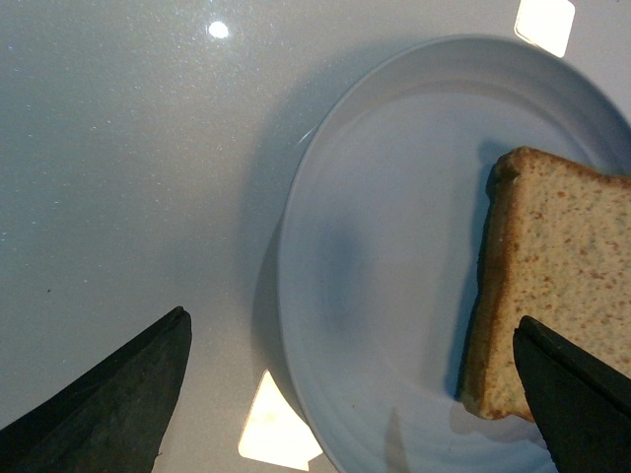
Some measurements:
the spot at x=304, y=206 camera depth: 150 mm
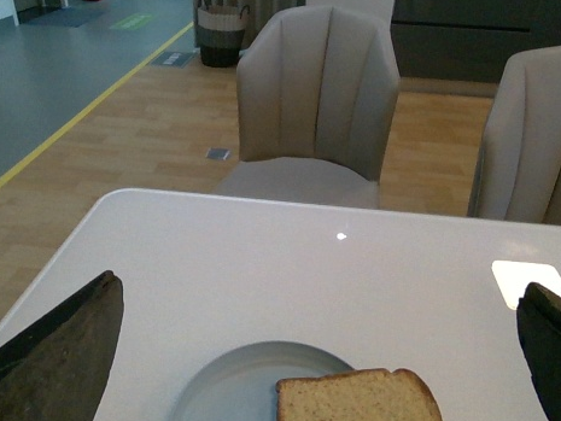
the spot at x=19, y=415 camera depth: 67 mm
